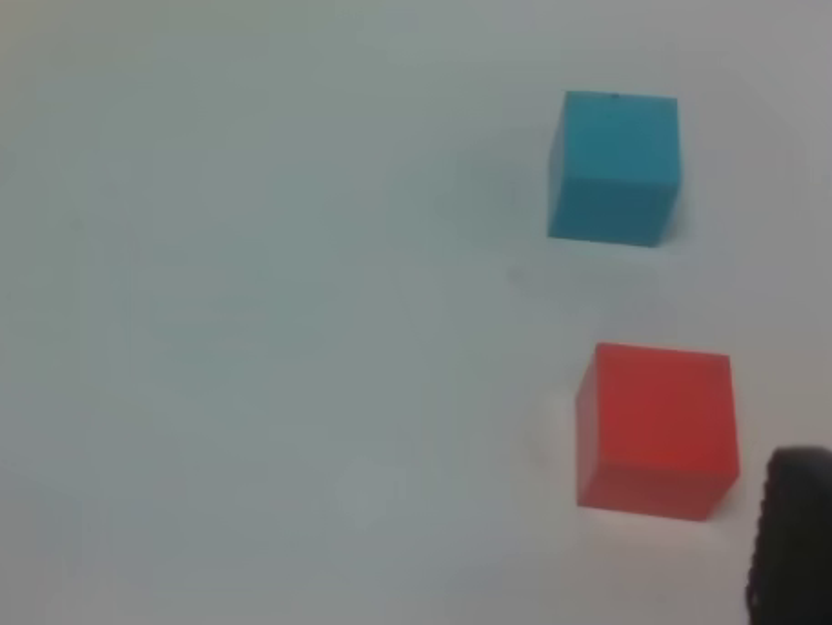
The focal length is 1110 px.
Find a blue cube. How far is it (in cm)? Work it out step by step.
Location: (614, 168)
Endpoints: (612, 242), (622, 95)
Size in pixels = √((622 − 612)² + (242 − 95)²) = 147 px
Actual size ≈ 5.5 cm
Depth = focal length × actual size ÷ size in pixels = 1110 × 5.5 ÷ 147 = 41.5 cm
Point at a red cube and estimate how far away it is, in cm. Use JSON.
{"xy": [659, 429], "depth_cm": 33.7}
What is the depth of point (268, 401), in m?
0.384
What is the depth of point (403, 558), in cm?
35.1
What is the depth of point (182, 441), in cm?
37.6
